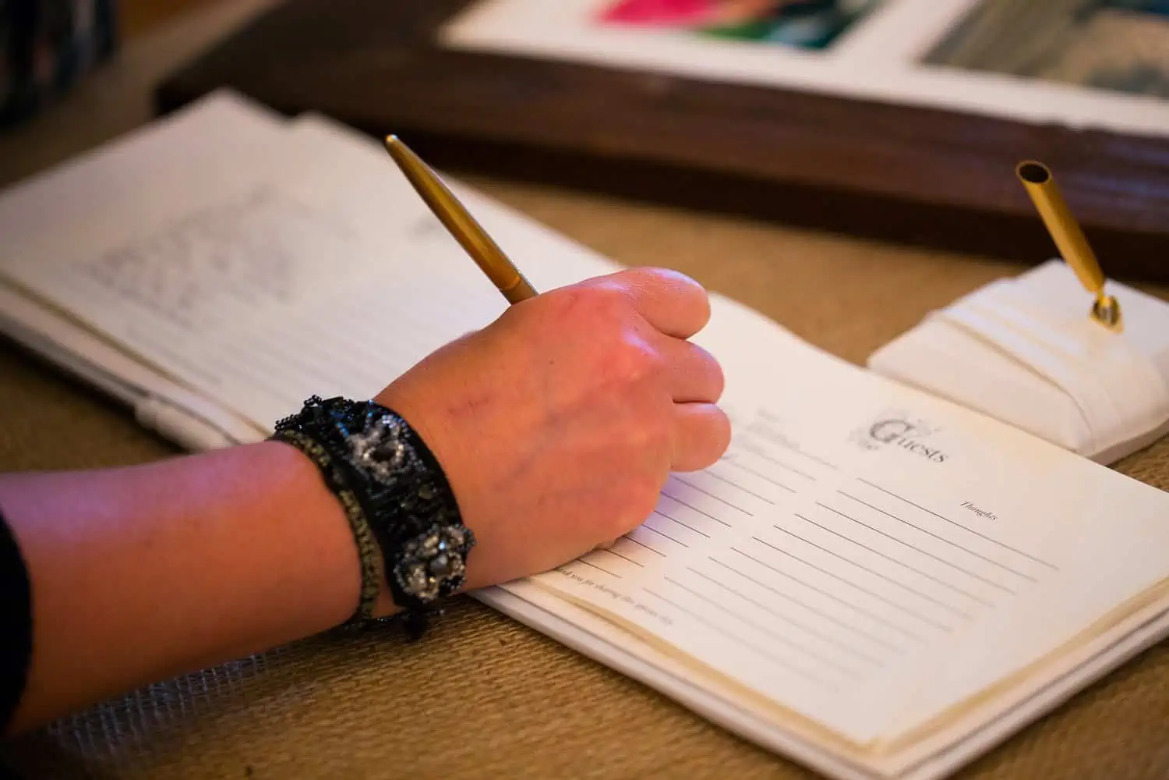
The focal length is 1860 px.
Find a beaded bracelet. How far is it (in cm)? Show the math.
Location: (387, 503)
Endpoints: (315, 395), (439, 599)
Size in the image = √((439 − 315)² + (599 − 395)²) = 239 px
Real size ≈ 6.3 cm
Distance from the camera = focal length × real size ÷ size in the image = 1860 × 6.3 ÷ 239 = 49.0 cm
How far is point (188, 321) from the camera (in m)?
0.635
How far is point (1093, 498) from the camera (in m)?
0.521
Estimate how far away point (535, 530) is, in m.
0.507
